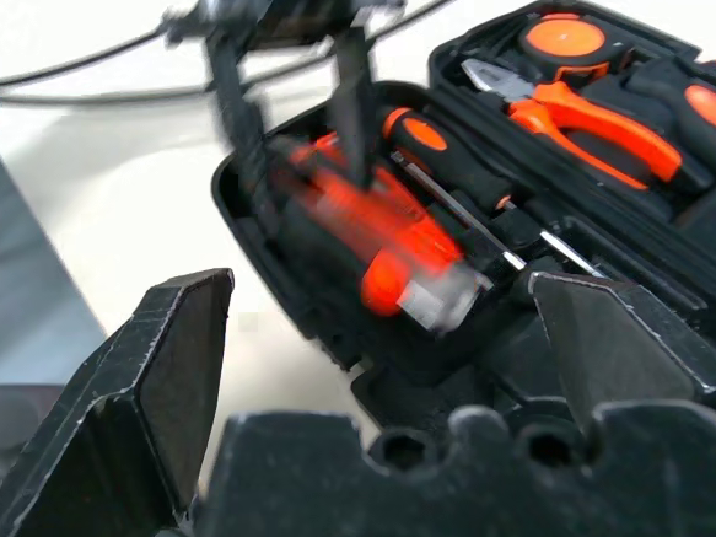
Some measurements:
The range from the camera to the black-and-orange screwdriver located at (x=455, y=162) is 24.9 centimetres.
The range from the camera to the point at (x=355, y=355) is 19.4 centimetres.
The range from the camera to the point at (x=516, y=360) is 19.4 centimetres.
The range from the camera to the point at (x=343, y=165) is 22.9 centimetres.
